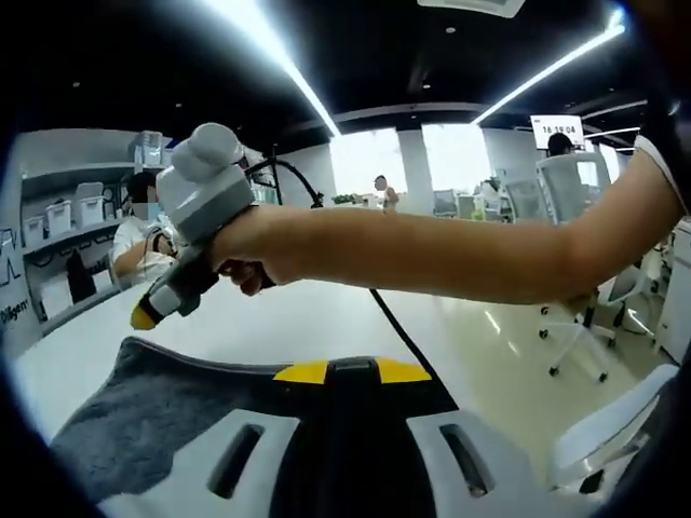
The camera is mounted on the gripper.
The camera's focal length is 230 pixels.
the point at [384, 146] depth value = 5.0 metres
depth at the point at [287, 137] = 4.6 metres
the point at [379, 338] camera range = 0.2 metres
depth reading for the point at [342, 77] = 3.0 metres
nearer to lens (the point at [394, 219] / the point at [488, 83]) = the point at [394, 219]
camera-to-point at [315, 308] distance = 0.3 metres
